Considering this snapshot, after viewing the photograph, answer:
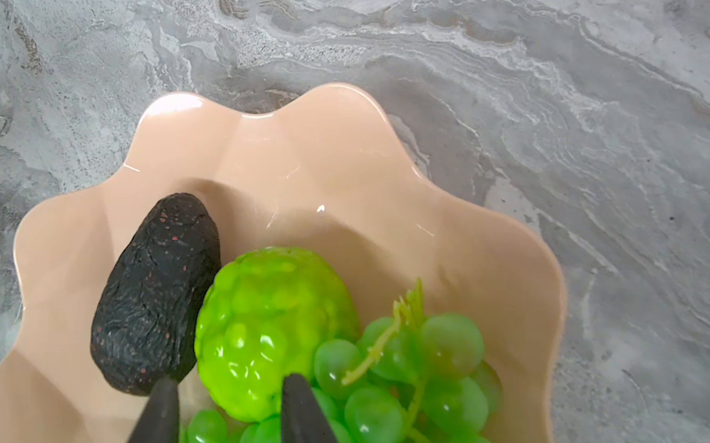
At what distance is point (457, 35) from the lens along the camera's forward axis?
28.8 centimetres

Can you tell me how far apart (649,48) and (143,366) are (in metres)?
0.300

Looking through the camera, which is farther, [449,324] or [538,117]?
[538,117]

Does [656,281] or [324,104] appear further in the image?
[656,281]

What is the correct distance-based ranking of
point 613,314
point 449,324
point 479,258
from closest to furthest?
point 449,324
point 479,258
point 613,314

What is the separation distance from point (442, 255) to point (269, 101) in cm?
14.8

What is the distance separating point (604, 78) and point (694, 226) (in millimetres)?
78

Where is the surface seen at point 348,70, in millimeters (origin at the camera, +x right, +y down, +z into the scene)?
(-5, -93, 286)

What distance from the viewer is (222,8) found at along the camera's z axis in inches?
12.17

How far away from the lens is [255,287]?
0.173 meters

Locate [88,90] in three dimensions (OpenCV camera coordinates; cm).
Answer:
(-20.9, -9.6, 29.7)

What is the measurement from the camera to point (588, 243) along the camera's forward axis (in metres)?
0.251

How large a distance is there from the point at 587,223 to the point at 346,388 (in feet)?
0.505

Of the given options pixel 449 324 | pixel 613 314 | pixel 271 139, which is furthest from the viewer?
pixel 613 314

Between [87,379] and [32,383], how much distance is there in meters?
0.027

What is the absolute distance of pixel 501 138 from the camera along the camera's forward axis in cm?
26.8

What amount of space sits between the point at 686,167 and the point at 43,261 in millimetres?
320

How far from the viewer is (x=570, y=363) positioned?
23.7 cm

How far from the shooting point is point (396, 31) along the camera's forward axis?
0.292 meters

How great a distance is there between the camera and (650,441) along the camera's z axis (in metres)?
0.229

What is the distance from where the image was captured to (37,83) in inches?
11.90

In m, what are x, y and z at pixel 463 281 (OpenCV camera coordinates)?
(0.039, 0.020, 0.197)

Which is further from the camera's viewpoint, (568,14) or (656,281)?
(568,14)
